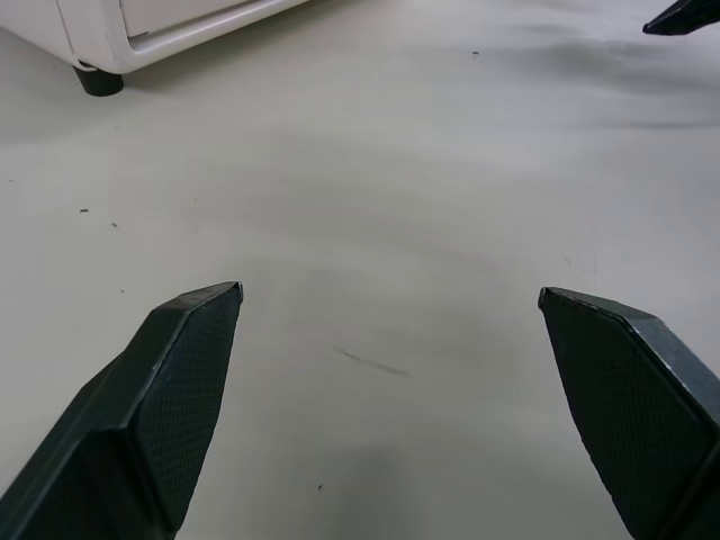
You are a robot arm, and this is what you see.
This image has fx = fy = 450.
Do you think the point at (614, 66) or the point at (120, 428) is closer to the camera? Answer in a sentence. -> When the point at (614, 66) and the point at (120, 428) are compared by distance to the camera, the closer is the point at (120, 428).
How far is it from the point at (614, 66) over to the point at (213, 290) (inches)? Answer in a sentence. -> The distance separating the point at (614, 66) and the point at (213, 290) is roughly 13.2 inches.
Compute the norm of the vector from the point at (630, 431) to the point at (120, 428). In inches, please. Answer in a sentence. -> A straight line from the point at (630, 431) to the point at (120, 428) would be 2.9 inches long.
